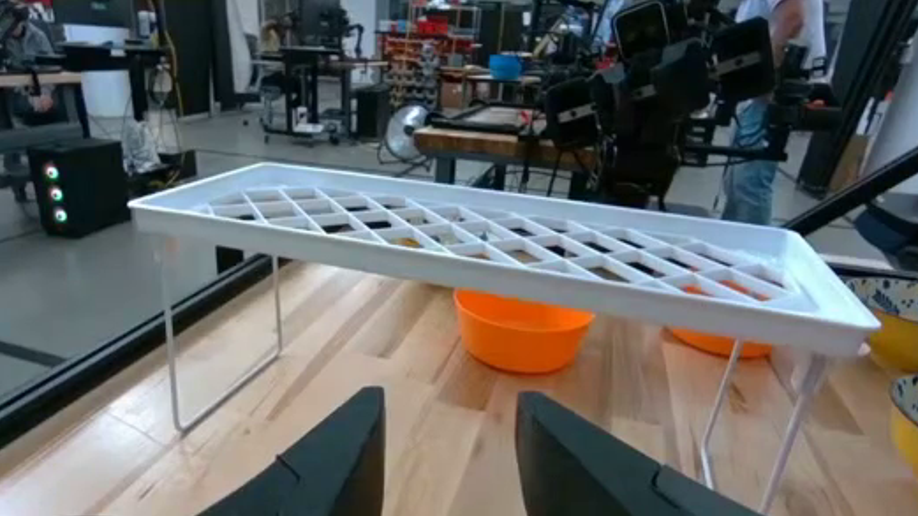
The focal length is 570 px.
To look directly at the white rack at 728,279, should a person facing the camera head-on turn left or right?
Left
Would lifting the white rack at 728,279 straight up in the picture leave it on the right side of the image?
Yes
